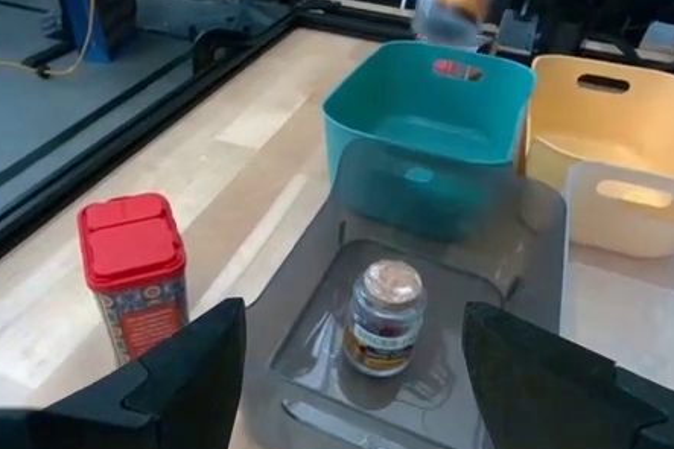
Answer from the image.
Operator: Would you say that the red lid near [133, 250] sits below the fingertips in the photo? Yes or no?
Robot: No.
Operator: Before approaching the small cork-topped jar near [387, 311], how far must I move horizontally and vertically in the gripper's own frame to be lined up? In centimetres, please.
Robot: Right by 3.5 cm; down by 6.5 cm.
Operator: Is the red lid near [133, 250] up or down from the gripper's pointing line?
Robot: Down.
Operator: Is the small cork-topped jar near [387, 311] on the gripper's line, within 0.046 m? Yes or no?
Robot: No.
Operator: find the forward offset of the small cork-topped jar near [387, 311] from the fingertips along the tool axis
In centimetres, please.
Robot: Around 12.8 cm.
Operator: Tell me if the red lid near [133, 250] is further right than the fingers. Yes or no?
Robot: No.
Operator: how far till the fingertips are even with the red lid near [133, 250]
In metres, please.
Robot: Around 0.128 m.
